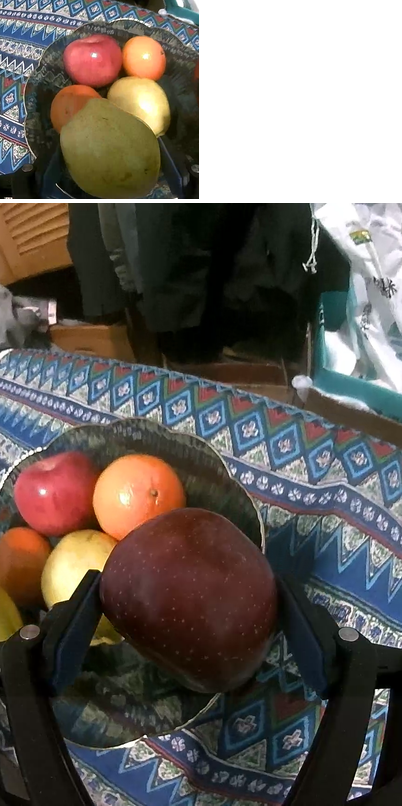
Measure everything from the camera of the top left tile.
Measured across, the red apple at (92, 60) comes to 0.070 m.
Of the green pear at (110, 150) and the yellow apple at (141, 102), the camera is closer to the green pear.
